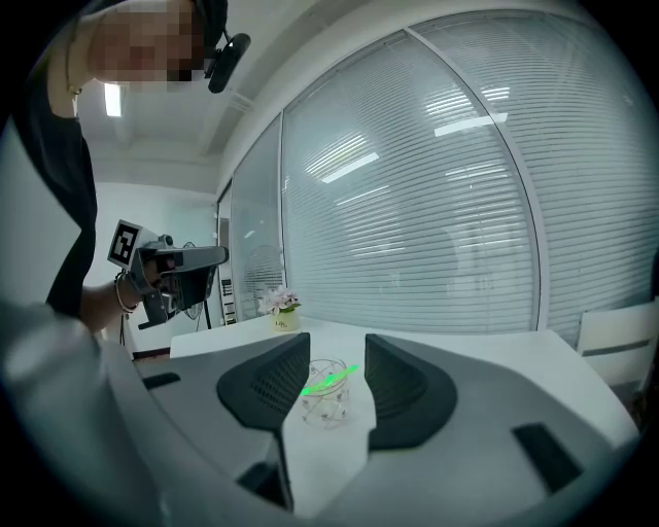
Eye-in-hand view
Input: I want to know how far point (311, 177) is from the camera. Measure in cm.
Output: 76.6
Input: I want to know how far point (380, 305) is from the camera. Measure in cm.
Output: 56.3
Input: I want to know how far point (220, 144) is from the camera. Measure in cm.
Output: 207.3
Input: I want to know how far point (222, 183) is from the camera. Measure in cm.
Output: 188.9
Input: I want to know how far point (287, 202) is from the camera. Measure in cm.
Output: 88.5
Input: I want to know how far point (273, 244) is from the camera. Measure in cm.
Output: 98.2
